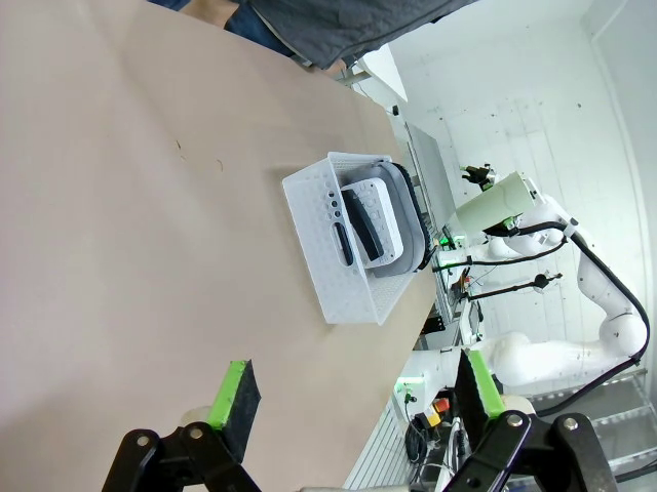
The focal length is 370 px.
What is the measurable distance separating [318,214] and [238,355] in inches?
7.64

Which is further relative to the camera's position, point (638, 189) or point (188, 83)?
point (638, 189)

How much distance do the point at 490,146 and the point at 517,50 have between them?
89.0 cm

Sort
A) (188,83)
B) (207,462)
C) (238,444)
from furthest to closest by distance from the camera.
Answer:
(188,83), (238,444), (207,462)

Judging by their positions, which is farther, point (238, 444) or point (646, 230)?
point (646, 230)

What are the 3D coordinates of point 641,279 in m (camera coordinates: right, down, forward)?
(2.737, 0.243, 2.427)

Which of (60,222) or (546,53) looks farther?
(546,53)

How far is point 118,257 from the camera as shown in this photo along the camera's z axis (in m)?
0.232

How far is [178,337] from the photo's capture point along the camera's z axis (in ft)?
0.867

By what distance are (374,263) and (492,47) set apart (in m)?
2.970

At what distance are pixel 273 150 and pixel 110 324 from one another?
30.3 centimetres

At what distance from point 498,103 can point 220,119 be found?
304.5 centimetres

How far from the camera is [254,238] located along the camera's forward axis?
37.8cm

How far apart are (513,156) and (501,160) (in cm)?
11.5

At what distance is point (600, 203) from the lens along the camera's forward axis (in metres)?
2.511

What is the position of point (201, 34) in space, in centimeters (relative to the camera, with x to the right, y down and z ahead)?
(-14.6, -25.1, 36.1)

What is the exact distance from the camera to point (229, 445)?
0.105 meters

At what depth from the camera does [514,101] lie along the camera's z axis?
2.670 m

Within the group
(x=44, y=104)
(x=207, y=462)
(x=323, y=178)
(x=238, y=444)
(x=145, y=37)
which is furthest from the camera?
(x=323, y=178)

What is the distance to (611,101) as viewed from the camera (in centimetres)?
225.0

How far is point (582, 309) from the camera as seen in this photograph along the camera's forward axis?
273.1 cm

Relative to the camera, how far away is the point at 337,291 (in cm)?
45.2

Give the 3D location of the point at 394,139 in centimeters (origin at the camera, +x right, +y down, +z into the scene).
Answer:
(19.3, -32.6, 104.1)
